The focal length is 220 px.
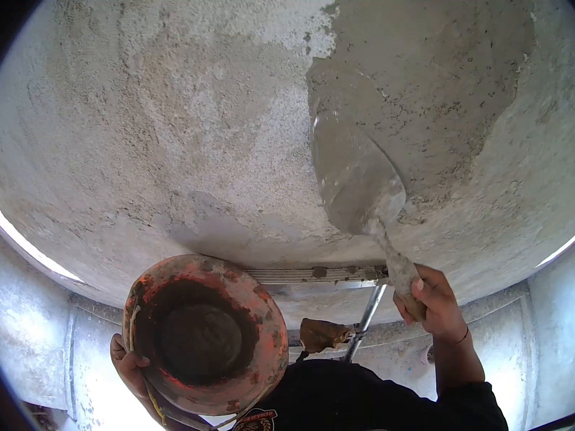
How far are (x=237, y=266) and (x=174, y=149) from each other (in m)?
0.28

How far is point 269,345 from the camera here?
0.38 meters

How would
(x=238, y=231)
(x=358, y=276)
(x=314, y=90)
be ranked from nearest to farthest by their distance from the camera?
(x=314, y=90) < (x=238, y=231) < (x=358, y=276)

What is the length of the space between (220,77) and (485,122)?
0.25m

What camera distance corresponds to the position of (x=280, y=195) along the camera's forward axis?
256mm

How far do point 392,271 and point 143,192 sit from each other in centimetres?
32.4

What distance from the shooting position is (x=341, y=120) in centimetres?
16.7

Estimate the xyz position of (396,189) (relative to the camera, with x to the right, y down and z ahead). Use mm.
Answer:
(118, -29, 220)

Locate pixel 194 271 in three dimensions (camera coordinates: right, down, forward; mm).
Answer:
(-181, 108, 394)

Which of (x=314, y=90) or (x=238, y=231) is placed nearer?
(x=314, y=90)

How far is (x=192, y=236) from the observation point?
13.62 inches

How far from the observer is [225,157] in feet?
0.67

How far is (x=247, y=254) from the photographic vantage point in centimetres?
39.2

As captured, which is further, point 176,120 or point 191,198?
point 191,198

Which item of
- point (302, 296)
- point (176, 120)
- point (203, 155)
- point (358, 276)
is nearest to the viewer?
point (176, 120)

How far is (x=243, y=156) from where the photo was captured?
0.20 m

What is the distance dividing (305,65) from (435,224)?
32.2cm

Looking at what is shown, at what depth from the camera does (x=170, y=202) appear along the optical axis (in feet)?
0.88

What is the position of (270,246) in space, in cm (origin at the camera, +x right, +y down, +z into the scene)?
(-2.8, 5.1, 36.7)

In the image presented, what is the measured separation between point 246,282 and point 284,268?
3.30 inches

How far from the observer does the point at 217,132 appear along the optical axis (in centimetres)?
18.0

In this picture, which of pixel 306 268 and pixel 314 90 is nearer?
pixel 314 90

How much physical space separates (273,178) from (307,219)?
0.287 ft
